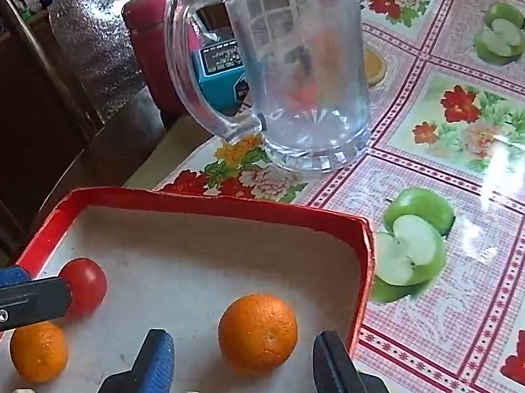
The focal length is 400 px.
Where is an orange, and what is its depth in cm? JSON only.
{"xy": [256, 325], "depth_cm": 16.4}
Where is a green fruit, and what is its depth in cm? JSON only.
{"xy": [422, 202], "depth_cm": 22.3}
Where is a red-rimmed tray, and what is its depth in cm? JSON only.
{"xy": [177, 258], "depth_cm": 23.5}
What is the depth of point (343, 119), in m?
0.237
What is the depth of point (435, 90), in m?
0.279
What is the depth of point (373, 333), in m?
0.181
